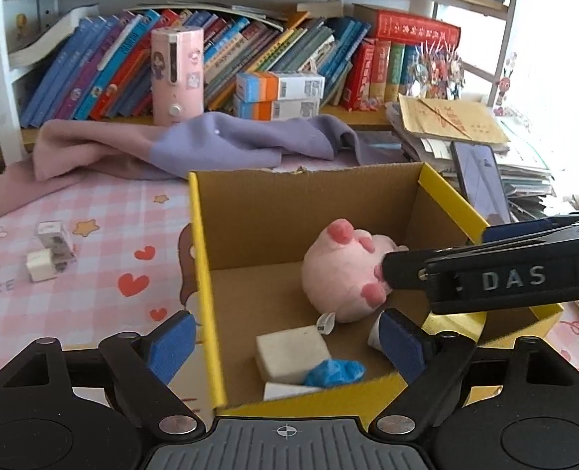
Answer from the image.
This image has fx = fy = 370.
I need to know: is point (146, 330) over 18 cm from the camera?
Yes.

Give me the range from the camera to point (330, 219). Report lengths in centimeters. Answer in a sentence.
The z-distance from the camera to point (330, 219) is 37.2 cm.

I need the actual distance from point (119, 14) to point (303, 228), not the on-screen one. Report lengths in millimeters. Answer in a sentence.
The real-world distance between point (119, 14) and point (303, 228) is approximately 486 mm.

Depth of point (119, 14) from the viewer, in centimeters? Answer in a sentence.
The camera is separated from point (119, 14) by 49.6 cm.

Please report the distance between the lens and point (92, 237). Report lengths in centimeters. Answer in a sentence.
The camera is separated from point (92, 237) by 40.1 cm.

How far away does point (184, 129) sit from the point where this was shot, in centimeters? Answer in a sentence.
In this image, the depth of point (184, 129) is roughly 49.5 cm.

